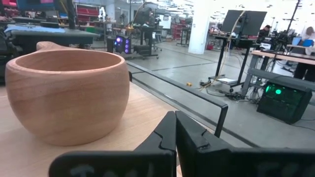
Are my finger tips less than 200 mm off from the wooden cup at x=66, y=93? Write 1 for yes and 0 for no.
1
